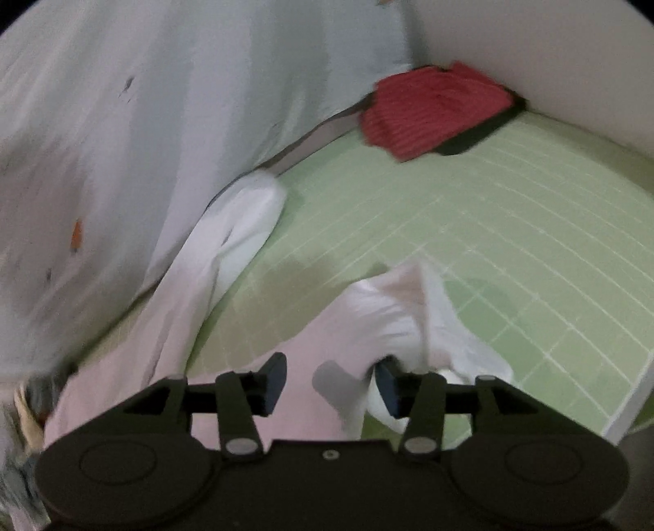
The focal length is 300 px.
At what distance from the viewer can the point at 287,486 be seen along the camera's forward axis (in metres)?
0.045

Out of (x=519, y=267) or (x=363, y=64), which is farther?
(x=363, y=64)

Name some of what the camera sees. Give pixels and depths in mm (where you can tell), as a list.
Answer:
- white cuff (409, 319)
- red knit (433, 106): 442 mm

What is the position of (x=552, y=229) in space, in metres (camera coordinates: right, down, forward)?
(0.239, -0.059, 0.265)

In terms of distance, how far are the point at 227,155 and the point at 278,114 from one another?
0.127 m

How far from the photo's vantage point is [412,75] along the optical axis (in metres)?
0.462

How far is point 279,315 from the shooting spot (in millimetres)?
351

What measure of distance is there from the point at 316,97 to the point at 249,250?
1.131ft

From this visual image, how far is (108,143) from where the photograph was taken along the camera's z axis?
405mm

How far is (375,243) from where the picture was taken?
364mm

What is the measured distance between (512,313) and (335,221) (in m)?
0.271

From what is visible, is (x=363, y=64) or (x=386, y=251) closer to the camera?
(x=386, y=251)

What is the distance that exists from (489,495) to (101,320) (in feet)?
2.639

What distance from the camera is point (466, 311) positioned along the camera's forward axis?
0.257 meters

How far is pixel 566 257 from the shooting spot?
238mm

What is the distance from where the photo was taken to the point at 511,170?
345 mm

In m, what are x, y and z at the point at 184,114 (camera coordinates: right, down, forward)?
(-0.268, -0.306, 0.438)
